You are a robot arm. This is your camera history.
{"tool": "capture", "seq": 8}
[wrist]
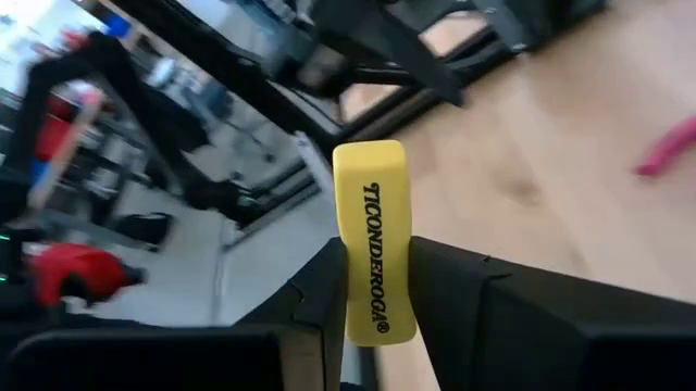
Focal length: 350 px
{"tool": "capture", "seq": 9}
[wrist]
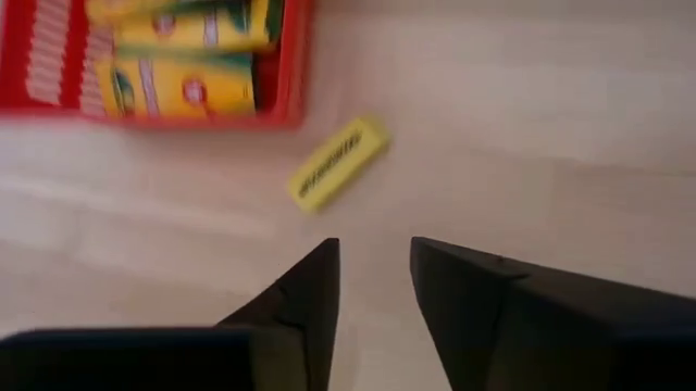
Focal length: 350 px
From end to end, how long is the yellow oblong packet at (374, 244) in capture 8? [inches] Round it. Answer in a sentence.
I make the yellow oblong packet at (374, 244) in capture 8 about 2 inches.
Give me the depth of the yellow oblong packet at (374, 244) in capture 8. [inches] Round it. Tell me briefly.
Looks like 4 inches.
